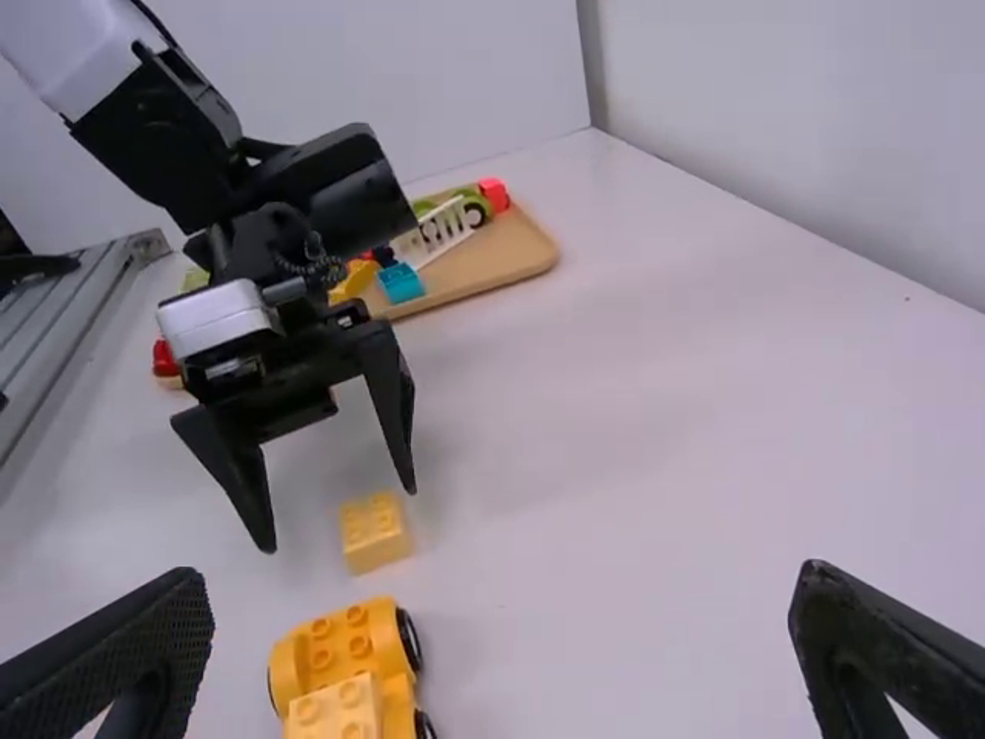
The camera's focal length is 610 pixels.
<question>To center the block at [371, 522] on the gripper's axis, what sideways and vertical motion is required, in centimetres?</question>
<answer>7 centimetres to the left; 14 centimetres down</answer>
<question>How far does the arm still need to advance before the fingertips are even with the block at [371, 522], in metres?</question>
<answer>Around 0.18 metres</answer>
